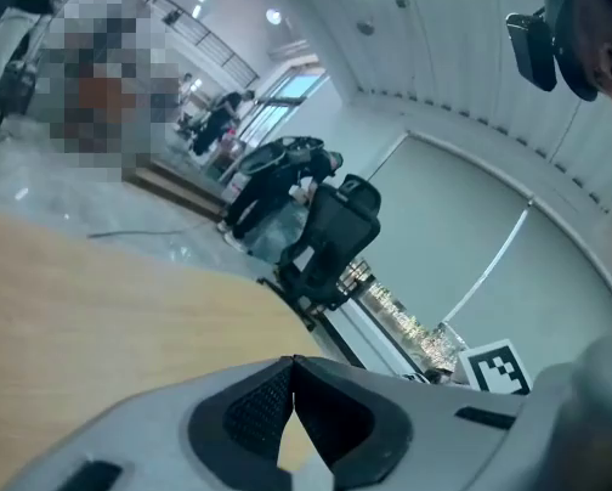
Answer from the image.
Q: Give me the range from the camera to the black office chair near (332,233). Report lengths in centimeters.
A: 113.5 cm
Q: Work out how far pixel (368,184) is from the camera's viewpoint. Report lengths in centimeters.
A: 100.4 cm
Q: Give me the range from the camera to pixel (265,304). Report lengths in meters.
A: 0.550 m
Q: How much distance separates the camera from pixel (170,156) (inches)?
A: 79.5 in
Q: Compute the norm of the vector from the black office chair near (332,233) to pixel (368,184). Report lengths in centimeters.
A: 35.7 cm
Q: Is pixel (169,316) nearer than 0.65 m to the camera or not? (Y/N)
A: Y
